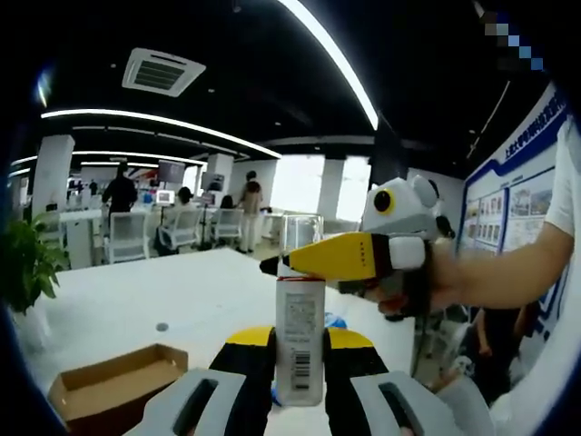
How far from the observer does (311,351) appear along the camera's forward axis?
92mm

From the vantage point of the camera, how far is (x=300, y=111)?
299.0cm

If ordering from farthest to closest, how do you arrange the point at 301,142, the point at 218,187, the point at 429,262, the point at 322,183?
the point at 322,183 → the point at 301,142 → the point at 218,187 → the point at 429,262

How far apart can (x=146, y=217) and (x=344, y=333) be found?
7.291 feet

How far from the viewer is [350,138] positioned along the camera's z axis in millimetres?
3731

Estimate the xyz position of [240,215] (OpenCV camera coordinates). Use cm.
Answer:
(-107.5, -41.8, 332.8)

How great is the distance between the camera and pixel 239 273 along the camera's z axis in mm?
885

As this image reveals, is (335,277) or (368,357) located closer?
(368,357)

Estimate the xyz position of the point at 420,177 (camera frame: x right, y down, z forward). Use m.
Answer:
(0.139, -0.071, 0.182)

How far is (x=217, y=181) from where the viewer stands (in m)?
3.486

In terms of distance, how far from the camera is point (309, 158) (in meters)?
5.108

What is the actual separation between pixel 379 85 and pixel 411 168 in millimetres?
2485

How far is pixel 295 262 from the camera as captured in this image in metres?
0.095

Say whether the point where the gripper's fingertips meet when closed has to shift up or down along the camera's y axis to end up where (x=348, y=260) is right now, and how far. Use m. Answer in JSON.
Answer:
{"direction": "up", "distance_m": 0.039}

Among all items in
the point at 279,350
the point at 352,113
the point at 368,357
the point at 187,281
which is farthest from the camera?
the point at 352,113

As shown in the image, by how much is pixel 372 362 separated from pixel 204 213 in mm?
4015

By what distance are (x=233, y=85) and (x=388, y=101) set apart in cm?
233.5

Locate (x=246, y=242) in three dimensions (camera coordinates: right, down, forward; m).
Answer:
(-1.084, 0.063, 3.806)

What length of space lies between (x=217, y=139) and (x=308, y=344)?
5.831m

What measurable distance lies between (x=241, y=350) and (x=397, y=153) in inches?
43.77

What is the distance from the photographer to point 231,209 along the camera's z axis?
3.114 metres

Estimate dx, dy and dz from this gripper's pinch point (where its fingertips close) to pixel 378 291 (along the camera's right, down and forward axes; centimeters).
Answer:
(7.6, -0.2, 4.1)

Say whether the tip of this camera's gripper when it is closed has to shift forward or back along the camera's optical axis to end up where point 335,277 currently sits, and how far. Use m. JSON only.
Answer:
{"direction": "back", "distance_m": 0.027}

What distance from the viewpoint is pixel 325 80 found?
199.2cm

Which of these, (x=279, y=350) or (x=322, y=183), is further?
(x=322, y=183)

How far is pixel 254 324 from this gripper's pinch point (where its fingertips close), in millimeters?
474

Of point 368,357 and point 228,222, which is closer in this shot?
point 368,357
